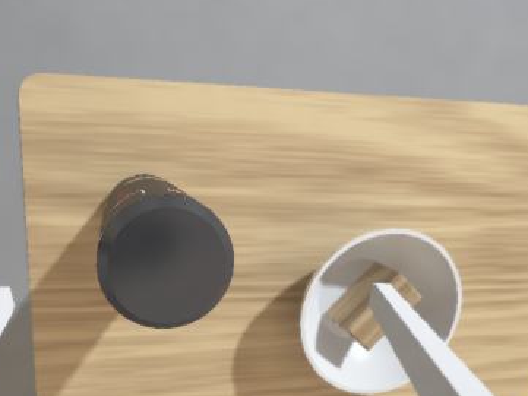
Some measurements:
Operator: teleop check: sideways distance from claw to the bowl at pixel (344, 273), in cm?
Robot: Right: 11.2 cm.
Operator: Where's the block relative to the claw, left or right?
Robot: Right.
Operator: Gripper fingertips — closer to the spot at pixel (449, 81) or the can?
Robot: The can.
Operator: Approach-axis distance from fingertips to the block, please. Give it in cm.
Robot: 15.4 cm.
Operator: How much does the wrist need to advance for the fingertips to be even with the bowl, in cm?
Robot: 18.2 cm.
